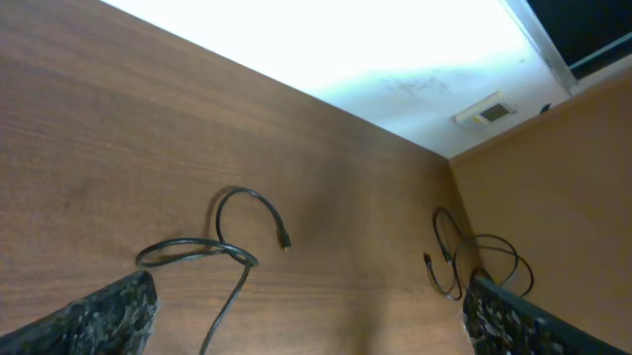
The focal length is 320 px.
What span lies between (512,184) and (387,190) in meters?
0.458

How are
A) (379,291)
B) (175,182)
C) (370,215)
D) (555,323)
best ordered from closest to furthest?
(555,323), (175,182), (379,291), (370,215)

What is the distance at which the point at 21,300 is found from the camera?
28.2cm

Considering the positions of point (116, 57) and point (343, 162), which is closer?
point (116, 57)

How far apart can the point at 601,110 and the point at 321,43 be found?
30.26 inches

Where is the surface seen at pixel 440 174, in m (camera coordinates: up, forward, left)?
(0.013, 1.008, -0.390)

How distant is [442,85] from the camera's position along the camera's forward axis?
2.414 ft

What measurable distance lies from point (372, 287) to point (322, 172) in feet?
0.771

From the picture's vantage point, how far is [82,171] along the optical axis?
0.353m

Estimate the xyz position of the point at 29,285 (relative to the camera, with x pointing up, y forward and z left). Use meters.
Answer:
(-0.098, 0.288, 0.261)

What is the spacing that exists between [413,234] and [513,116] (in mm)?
473

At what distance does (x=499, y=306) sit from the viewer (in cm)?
7.9

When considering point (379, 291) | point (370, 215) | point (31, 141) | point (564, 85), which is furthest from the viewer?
point (564, 85)

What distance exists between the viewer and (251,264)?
444mm

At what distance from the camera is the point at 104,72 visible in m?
0.416

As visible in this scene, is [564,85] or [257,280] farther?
[564,85]

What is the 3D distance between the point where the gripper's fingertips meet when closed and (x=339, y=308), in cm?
45.7

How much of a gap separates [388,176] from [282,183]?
33.7 centimetres

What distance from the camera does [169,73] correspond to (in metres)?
0.484

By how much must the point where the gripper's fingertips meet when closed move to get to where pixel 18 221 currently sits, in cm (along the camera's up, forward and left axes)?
(-0.7, 20.6, 28.3)

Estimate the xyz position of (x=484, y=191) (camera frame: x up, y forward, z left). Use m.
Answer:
(-0.043, 1.008, -0.528)

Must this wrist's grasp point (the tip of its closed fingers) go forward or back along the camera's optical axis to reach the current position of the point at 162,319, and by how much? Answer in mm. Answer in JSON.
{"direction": "forward", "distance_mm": 251}

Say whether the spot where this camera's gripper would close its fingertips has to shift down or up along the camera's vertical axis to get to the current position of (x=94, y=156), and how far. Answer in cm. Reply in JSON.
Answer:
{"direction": "up", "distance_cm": 5.9}

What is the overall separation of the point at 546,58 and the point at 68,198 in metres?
0.917

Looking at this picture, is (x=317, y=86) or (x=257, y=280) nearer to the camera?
(x=257, y=280)

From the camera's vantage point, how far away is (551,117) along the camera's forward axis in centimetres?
90.3

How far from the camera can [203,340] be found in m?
0.365
